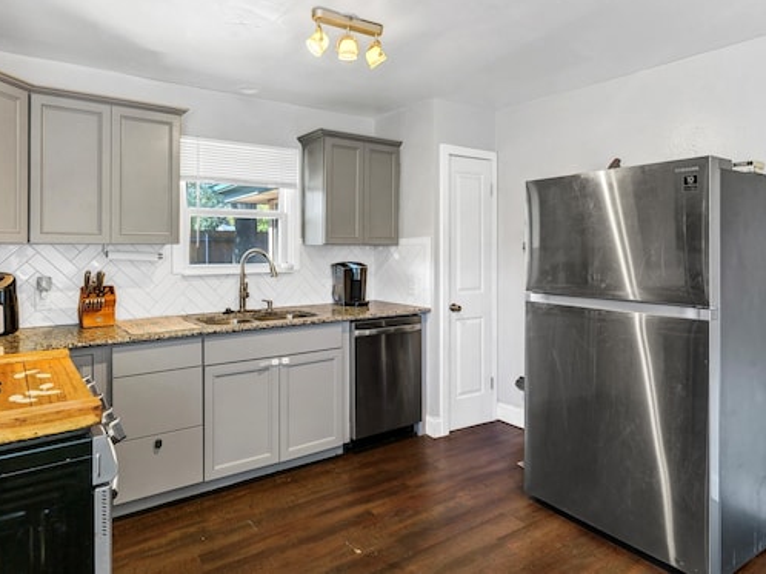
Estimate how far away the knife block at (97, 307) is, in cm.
280.7
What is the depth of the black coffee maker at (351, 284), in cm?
377.7
